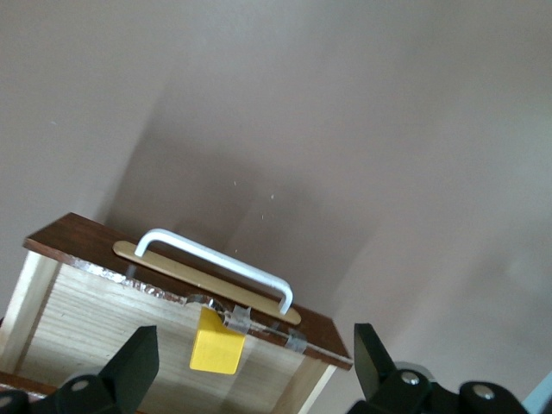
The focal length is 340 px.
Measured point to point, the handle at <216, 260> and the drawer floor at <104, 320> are 6.1 inches apart.
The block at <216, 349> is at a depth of 13.1 inches.
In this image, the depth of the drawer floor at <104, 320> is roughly 14.4 inches.
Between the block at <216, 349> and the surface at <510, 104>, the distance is 19.5 inches.
